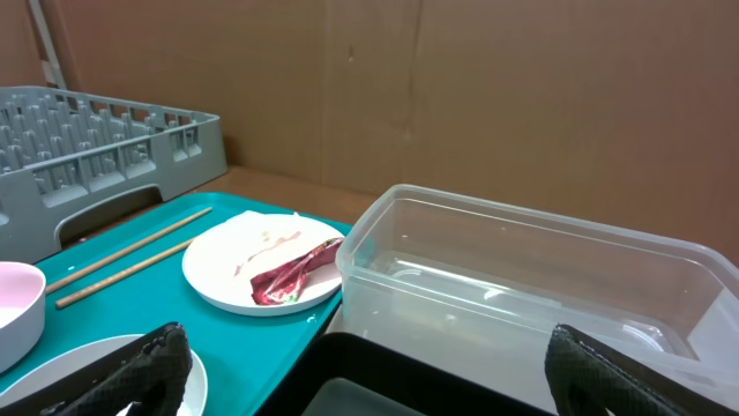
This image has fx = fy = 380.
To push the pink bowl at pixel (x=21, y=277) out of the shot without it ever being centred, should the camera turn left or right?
right
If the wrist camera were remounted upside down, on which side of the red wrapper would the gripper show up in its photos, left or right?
left
